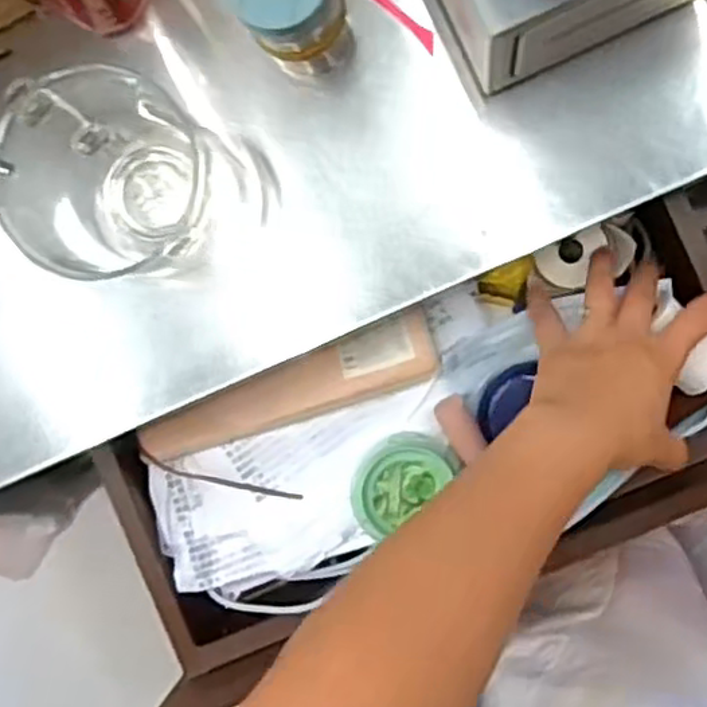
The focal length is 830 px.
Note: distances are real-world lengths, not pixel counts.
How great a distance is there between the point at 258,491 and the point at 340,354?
112 millimetres

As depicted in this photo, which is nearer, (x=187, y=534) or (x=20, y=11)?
(x=20, y=11)

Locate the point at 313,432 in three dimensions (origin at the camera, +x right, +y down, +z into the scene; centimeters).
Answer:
(-2.5, 5.1, 56.2)

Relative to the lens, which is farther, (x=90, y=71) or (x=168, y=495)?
(x=168, y=495)

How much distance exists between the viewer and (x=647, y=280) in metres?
0.51

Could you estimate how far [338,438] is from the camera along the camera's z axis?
56.2cm

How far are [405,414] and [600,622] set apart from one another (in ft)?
0.56

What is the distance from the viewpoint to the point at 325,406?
55.6 centimetres

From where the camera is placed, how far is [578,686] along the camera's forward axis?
454 mm

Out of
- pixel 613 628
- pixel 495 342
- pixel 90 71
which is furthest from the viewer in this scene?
pixel 495 342

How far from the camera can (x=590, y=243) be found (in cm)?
53.6

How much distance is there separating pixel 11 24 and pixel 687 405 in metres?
0.47

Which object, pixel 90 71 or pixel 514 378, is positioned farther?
pixel 514 378

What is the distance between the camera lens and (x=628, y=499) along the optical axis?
520 millimetres

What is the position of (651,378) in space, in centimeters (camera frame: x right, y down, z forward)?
(16.6, 1.4, 45.5)

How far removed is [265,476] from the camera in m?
0.57

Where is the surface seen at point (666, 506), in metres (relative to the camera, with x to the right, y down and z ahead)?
(0.192, 0.093, 0.507)

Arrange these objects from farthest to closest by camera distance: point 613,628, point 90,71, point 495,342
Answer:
point 495,342
point 613,628
point 90,71

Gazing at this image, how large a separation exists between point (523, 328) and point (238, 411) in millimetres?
198

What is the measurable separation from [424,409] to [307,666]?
26.6cm

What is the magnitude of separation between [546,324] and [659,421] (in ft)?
0.32

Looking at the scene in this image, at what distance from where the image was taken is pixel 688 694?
0.41 meters

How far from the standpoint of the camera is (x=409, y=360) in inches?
20.83
